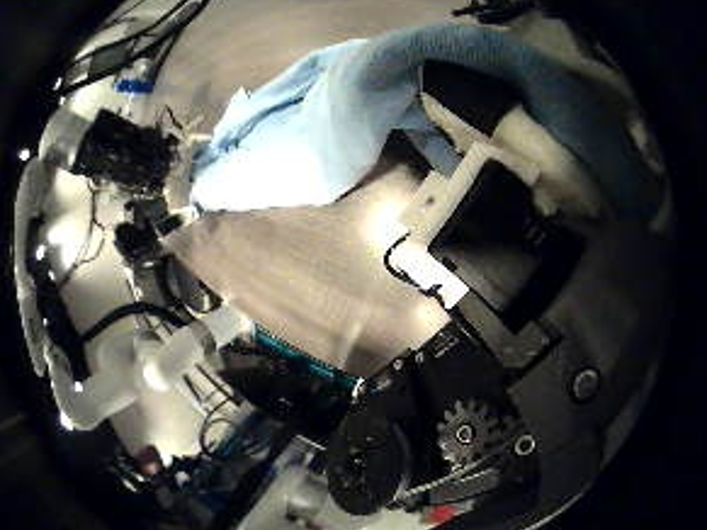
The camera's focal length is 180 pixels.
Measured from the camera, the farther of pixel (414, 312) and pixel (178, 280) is pixel (178, 280).
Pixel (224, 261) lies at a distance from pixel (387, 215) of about 0.313 meters.
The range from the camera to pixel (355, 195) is 0.192 meters.
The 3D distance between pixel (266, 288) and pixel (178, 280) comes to 1.592 meters.
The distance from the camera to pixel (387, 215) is 0.188 meters.
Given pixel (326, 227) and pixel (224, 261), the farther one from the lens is pixel (224, 261).
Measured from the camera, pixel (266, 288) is 0.285 meters away.
